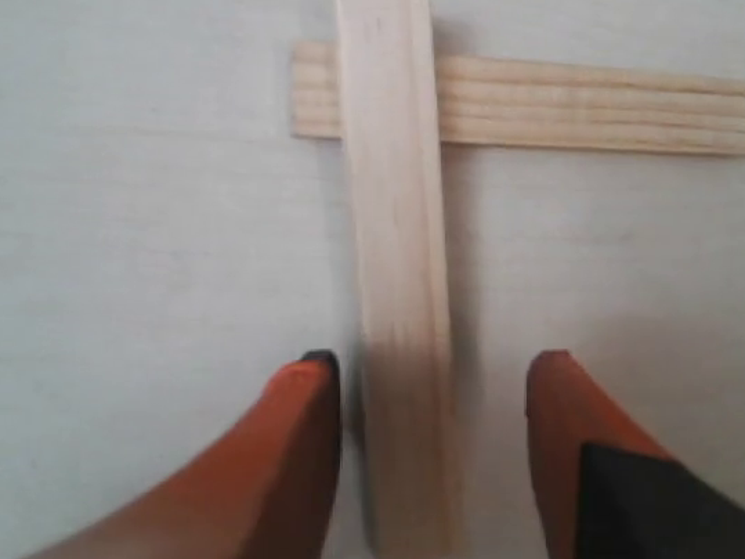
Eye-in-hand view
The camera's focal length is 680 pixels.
Query: In order to align with the cross stick at (376, 90), should the arm translate left or right? Answer in a sentence.
Result: For the cross stick at (376, 90), it's left.
Query: What's the tool-frame vertical offset between the gripper's line and the cross stick at (376, 90)? Answer in a sentence.
Result: Go 5.0 centimetres up.
Query: In the direction the gripper is pointing, how far off is the cross stick at (376, 90)? Tell me briefly.
Result: Approximately 2.5 centimetres.
